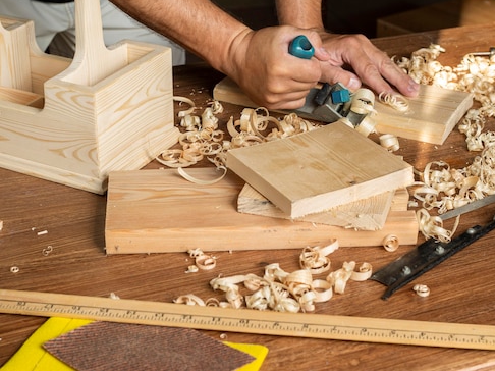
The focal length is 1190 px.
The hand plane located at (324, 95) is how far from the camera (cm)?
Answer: Approximately 144.4 cm.
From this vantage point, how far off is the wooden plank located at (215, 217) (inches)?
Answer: The wooden plank located at (215, 217) sits about 46.7 in away.
